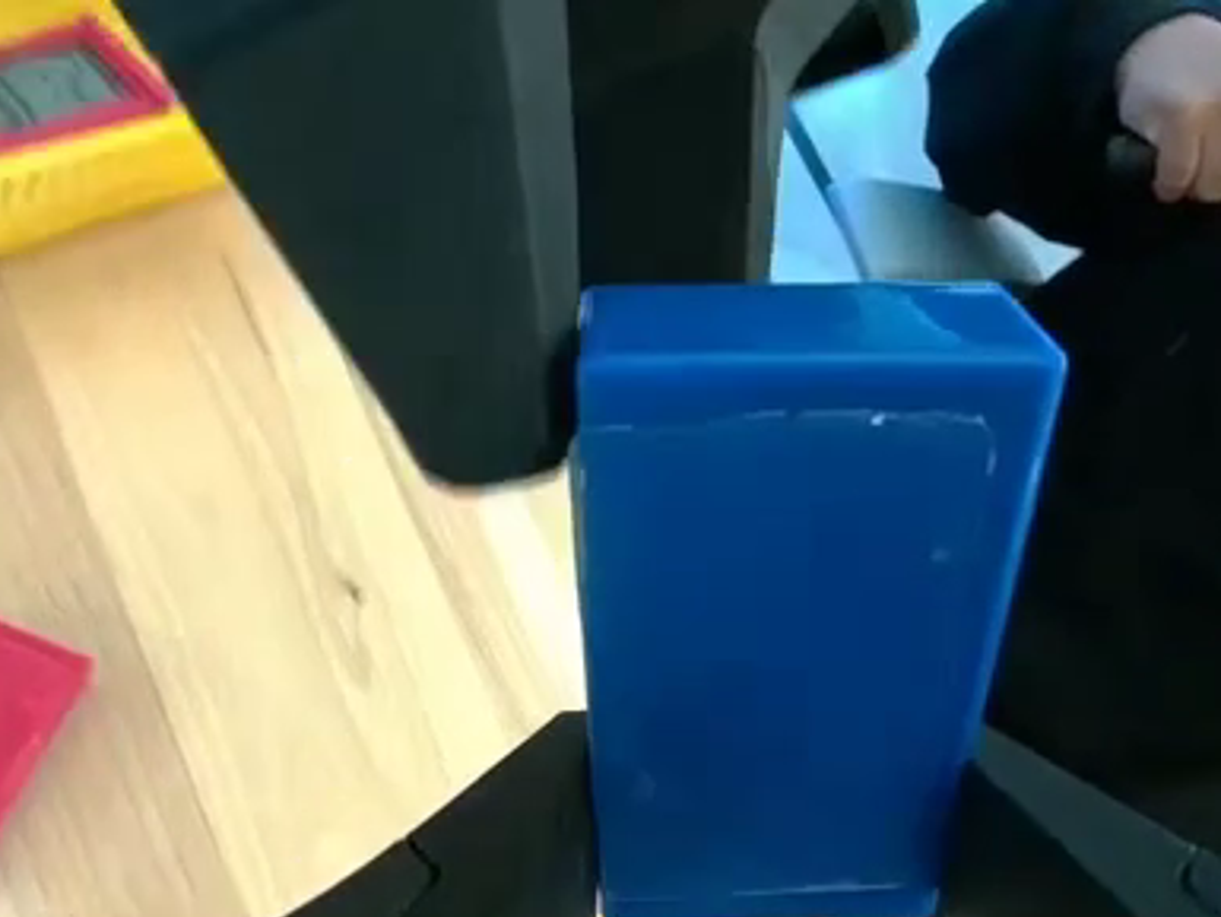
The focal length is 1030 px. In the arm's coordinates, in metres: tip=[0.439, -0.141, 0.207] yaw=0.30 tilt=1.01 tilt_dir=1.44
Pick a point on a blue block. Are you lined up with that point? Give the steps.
Blue block: at (813, 594)
Where the gripper would land if lowered vertically: (761, 761)
Gap right in the image ≈ -0.018 m (measured parallel to the ground, though from here the point appears right of the landing spot)
Gap up in the image ≈ 0.000 m
Image right, in the arm's axes = (cos(yaw), sin(yaw)) = (cos(0.30), sin(0.30)) = (0.955, 0.296)
Image up, in the arm's axes = (-sin(yaw), cos(yaw)) = (-0.296, 0.955)
Move = gap right × image right + gap up × image up = -0.018 × (0.955, 0.296) + 0.000 × (-0.296, 0.955) = (-0.017, -0.005) m
New position = tip + move = (0.439, -0.141) + (-0.017, -0.005) = (0.422, -0.146) m
Length of the move = √((-0.017)² + (-0.005)²) = 0.018 m
Lined up (within 0.02 m)? 0.018 < 0.02, so yes
